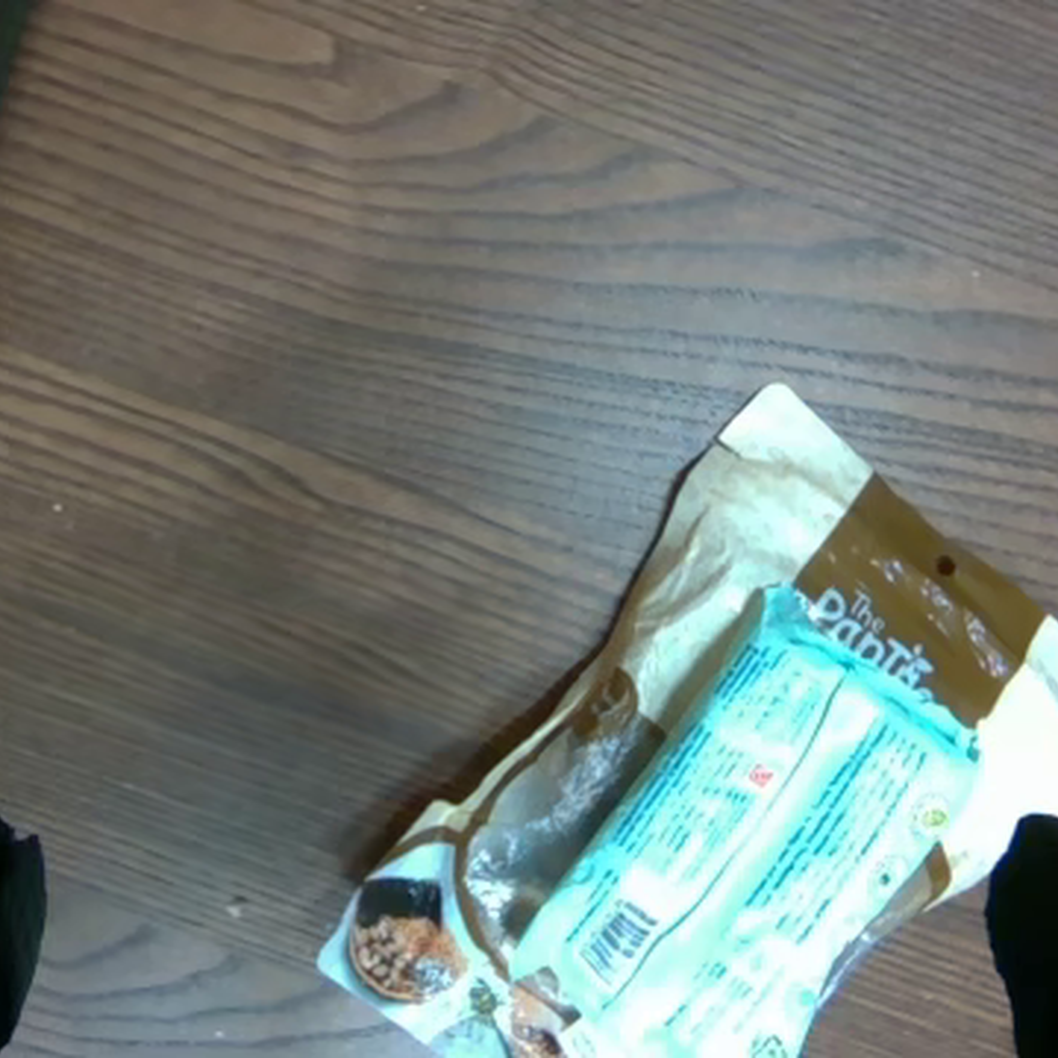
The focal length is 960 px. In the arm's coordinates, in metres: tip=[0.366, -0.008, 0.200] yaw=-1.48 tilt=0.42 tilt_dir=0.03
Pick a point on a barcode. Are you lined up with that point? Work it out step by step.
Barcode: at (618, 941)
Spot straight below the gripper: (460, 614)
Gap right in the picture ≈ 0.043 m
Gap up in the picture ≈ -0.081 m
Picture right, in the arm's axes = (cos(yaw), sin(yaw)) = (cos(-1.48), sin(-1.48)) = (0.091, -0.996)
Picture up, in the arm's axes = (-sin(yaw), cos(yaw)) = (0.996, 0.091)
Move = gap right · picture right + gap up · picture up = 0.043 · (0.091, -0.996) + (-0.081) · (0.996, 0.091) = (-0.077, -0.050) m
Goal = tip + move = (0.366, -0.008) + (-0.077, -0.050) = (0.289, -0.058) m
Distance to move = √((-0.077)² + (-0.050)²) = 0.092 m
Lined up (within 0.02 m)? 0.092 ≥ 0.02, so no
